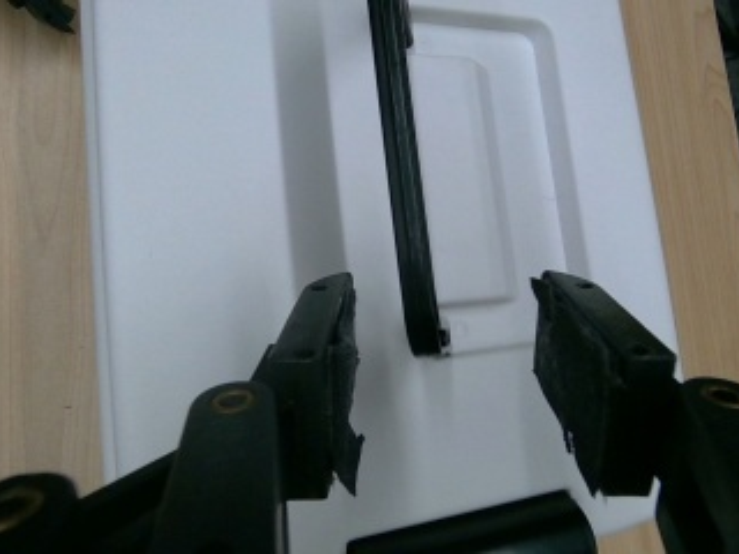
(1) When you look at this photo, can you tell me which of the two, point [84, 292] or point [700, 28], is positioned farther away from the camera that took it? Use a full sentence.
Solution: Between point [84, 292] and point [700, 28], the greater distance from the camera belongs to point [700, 28].
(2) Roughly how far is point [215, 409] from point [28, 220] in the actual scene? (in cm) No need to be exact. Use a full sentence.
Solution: The segment joining point [215, 409] and point [28, 220] has a length of 24 centimetres.
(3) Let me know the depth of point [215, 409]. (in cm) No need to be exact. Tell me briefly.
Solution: The camera depth at point [215, 409] is 7 centimetres.
